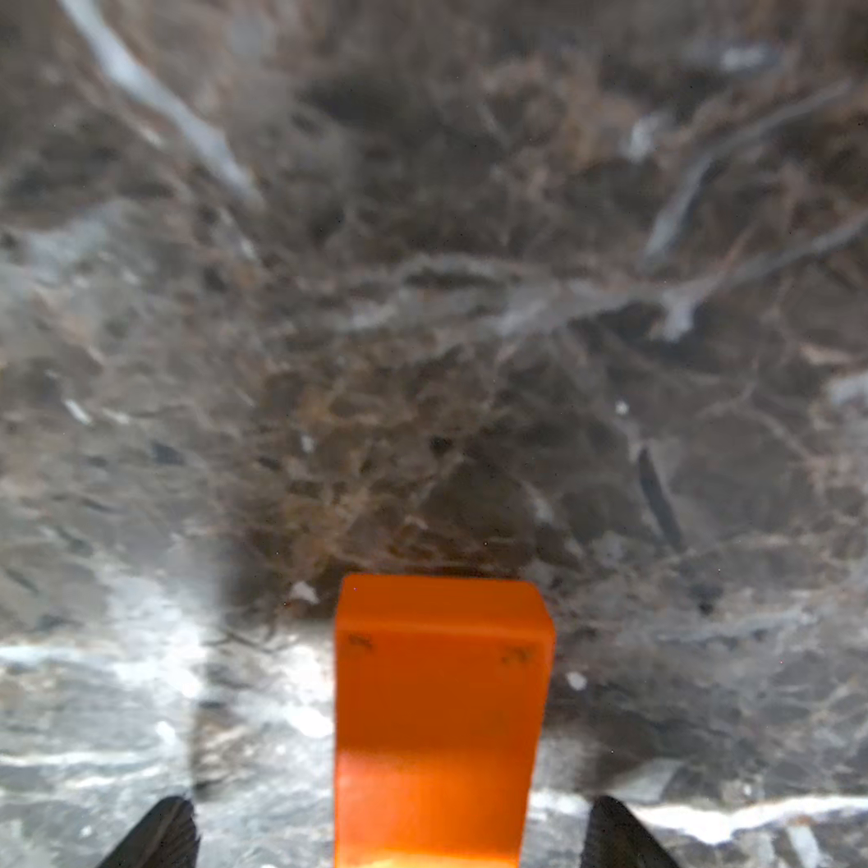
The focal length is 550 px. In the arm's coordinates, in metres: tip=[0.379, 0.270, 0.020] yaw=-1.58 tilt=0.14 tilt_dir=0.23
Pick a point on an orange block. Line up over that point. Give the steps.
Orange block: at (438, 749)
Going straight down, the gripper lands at: (386, 818)
Error right in the picture ≈ 0.008 m
Error up in the picture ≈ 0.023 m
Picture right, in the arm's axes = (cos(yaw), sin(yaw)) = (cos(-1.58), sin(-1.58)) = (-0.009, -1.000)
Picture up, in the arm's axes = (-sin(yaw), cos(yaw)) = (1.000, -0.009)
Move = error right · picture right + error up · picture up = 0.008 · (-0.009, -1.000) + 0.023 · (1.000, -0.009) = (0.023, -0.008) m
New position = tip + move = (0.379, 0.270) + (0.023, -0.008) = (0.402, 0.262) m
Distance to move = √(0.023² + (-0.008)²) = 0.024 m
Lined up already (within 0.02 m)? 0.024 ≥ 0.02, so no
